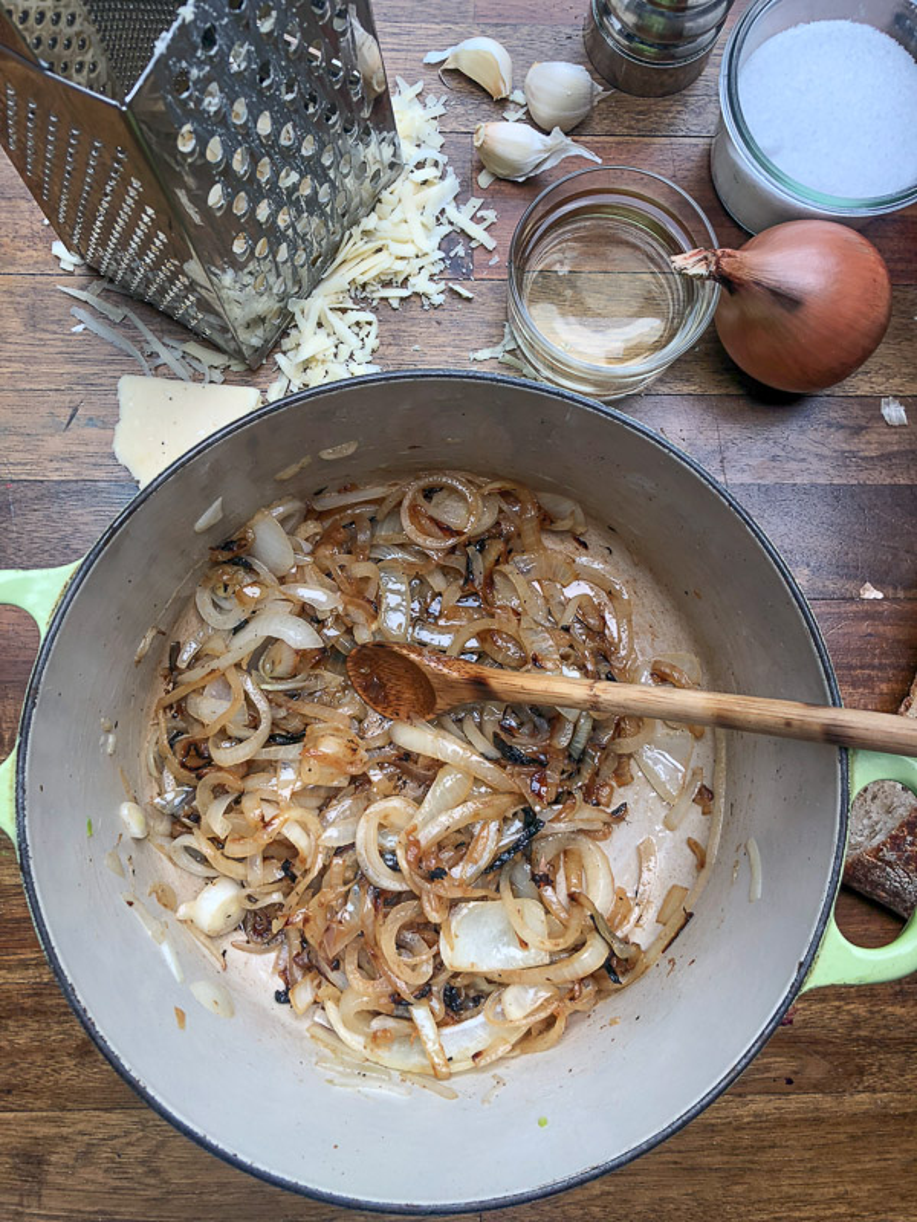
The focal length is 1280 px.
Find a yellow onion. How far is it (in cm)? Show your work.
Location: (798, 303)
Opposite edges: (676, 271), (888, 318)
Apparent size = sqrt((888 - 676)**2 + (318 - 271)**2) = 217 px
True size ~ 7.8 cm
Distance = focal length * true size / apparent size = 1280 * 7.8 / 217 = 46.0 cm
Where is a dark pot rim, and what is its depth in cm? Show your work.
Location: (28, 846)
Opposite edges: (376, 1207), (480, 376)
Apparent size = sqrt((480 - 376)**2 + (1207 - 376)**2) = 837 px
True size ~ 26.4 cm
Distance = focal length * true size / apparent size = 1280 * 26.4 / 837 = 40.4 cm
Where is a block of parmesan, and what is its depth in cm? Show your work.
Location: (171, 419)
Opposite edges: (115, 440), (257, 388)
Apparent size = sqrt((257 - 115)**2 + (440 - 388)**2) = 151 px
True size ~ 5.7 cm
Distance = focal length * true size / apparent size = 1280 * 5.7 / 151 = 48.3 cm
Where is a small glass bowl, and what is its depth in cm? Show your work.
Location: (609, 281)
Opposite edges: (587, 394), (630, 168)
Apparent size = sqrt((630 - 587)**2 + (394 - 168)**2) = 230 px
True size ~ 9.0 cm
Distance = focal length * true size / apparent size = 1280 * 9.0 / 230 = 50.1 cm
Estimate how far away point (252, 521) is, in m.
0.48
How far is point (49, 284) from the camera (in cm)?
49.1
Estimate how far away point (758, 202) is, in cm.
48.3
